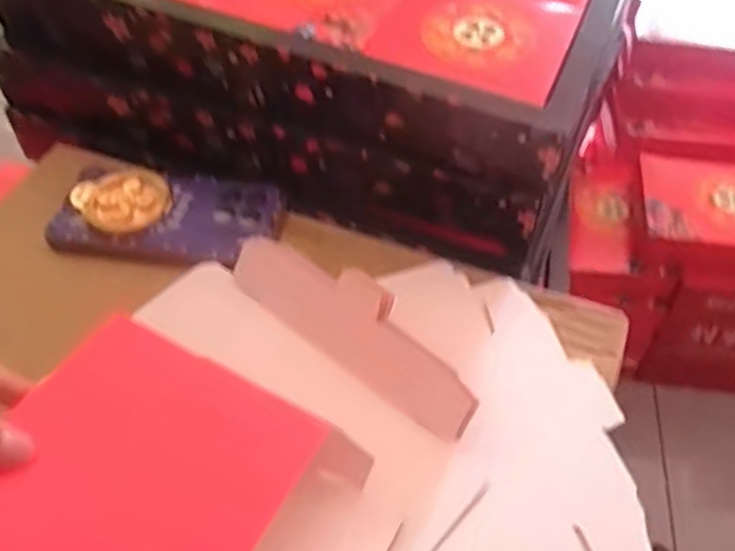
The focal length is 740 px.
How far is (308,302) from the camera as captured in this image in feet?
1.482

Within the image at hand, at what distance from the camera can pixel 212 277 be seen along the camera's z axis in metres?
0.494

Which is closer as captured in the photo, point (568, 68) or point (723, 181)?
point (568, 68)

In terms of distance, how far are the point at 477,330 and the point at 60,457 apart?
0.240 meters

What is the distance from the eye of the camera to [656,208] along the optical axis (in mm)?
779

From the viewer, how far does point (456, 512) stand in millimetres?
386

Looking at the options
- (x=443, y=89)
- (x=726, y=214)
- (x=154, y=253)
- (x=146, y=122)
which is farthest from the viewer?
(x=726, y=214)

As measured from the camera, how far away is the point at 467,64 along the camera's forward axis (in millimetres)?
490

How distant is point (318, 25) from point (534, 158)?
0.178m

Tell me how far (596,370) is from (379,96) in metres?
0.221

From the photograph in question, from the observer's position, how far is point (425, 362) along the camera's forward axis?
1.349 ft

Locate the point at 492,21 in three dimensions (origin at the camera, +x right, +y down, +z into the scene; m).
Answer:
(0.090, -0.179, 0.517)

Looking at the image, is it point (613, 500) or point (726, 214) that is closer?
point (613, 500)

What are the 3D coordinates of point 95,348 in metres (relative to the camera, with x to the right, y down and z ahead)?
(-0.130, 0.036, 0.374)

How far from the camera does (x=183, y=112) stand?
21.63 inches

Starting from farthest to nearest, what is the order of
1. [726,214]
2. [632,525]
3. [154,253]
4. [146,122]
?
[726,214] → [146,122] → [154,253] → [632,525]

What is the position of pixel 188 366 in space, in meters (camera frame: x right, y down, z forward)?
(-0.087, 0.045, 0.376)

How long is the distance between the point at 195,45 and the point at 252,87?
4.5 centimetres

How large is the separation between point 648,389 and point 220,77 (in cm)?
68.7

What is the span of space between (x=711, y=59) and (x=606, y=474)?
67.4cm

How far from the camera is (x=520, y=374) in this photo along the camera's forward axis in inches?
17.27

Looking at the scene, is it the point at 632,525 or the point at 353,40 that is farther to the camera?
the point at 353,40

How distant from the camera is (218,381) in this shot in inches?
14.76
